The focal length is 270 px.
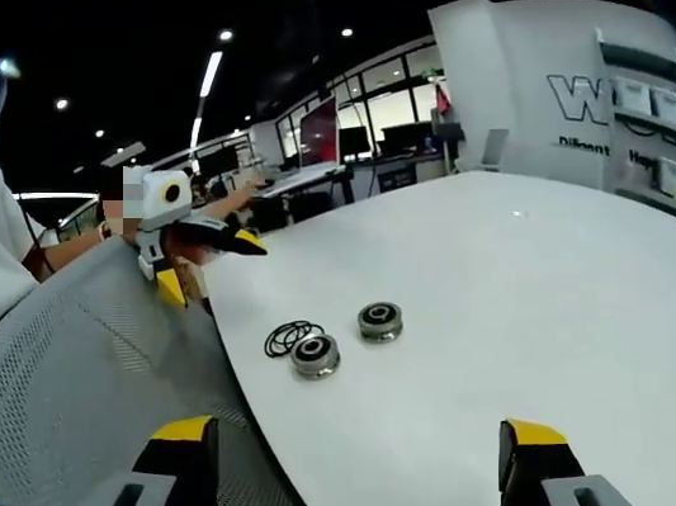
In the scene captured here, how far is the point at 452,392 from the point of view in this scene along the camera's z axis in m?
0.164

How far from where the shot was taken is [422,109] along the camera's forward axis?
301.9cm

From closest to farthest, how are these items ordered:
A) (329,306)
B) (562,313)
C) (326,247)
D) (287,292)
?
(562,313) → (329,306) → (287,292) → (326,247)

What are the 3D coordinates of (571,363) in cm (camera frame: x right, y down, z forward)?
(19.1, 8.3, 14.3)

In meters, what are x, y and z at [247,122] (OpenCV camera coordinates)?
(-1.883, -2.753, 4.909)

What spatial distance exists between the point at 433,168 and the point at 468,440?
2.483 meters

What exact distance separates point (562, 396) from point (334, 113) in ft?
2.683

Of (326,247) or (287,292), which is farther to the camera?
(326,247)

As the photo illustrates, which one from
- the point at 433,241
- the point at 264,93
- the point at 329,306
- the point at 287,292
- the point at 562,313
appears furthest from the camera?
the point at 264,93

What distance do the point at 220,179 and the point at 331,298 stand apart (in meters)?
3.818

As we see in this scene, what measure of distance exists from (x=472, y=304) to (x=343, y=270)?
19.4 centimetres

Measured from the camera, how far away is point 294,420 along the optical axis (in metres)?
0.171

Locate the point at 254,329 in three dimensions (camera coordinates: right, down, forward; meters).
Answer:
(-0.101, 0.088, 0.300)

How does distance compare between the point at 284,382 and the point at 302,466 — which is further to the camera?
the point at 284,382

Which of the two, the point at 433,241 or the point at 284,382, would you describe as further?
the point at 433,241

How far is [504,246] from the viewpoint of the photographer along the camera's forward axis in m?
0.356

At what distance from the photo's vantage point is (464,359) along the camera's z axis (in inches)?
7.41

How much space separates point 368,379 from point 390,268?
7.63 inches

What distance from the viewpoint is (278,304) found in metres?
0.341

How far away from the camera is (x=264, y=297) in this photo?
0.367m

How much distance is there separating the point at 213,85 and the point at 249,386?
4324mm

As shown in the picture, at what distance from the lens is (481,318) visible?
228mm

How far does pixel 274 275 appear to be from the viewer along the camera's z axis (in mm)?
430
